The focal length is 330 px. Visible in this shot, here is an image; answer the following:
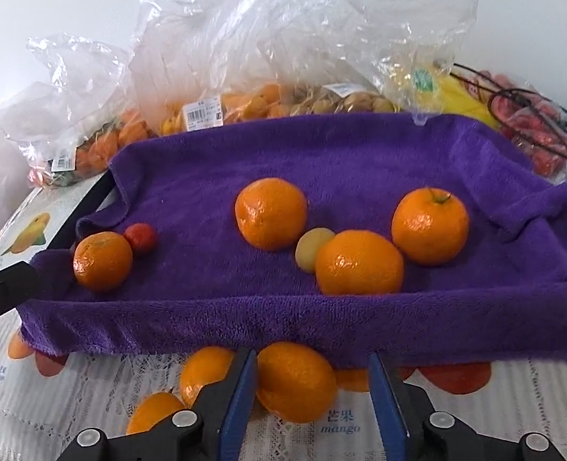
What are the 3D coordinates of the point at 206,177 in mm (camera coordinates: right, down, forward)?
(-70, -49, 289)

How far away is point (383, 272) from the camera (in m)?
0.137

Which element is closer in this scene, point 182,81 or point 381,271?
point 381,271

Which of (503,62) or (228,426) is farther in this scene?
(503,62)

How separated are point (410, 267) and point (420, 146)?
14.4 cm

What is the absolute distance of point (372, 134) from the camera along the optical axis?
0.276m

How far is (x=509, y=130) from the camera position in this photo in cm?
24.6

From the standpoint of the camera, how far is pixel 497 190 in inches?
7.20

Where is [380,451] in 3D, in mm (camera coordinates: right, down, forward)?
(39, 90, 108)

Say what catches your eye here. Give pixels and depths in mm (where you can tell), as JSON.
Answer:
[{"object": "small yellow fruit", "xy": [314, 247]}, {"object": "loose orange", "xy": [298, 380], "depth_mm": 114}, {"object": "purple towel", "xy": [334, 160], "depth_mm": 277}, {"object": "small red fruit", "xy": [140, 235], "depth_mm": 208}]

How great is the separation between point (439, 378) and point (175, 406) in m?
0.119

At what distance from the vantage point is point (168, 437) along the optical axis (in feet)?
0.208

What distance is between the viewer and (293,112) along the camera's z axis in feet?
1.106

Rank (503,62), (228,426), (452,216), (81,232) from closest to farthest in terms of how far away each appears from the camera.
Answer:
(228,426) < (452,216) < (81,232) < (503,62)

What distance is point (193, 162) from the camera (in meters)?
0.306

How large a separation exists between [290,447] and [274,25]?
0.324m

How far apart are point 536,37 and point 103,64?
55.8 centimetres

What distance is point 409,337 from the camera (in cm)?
12.4
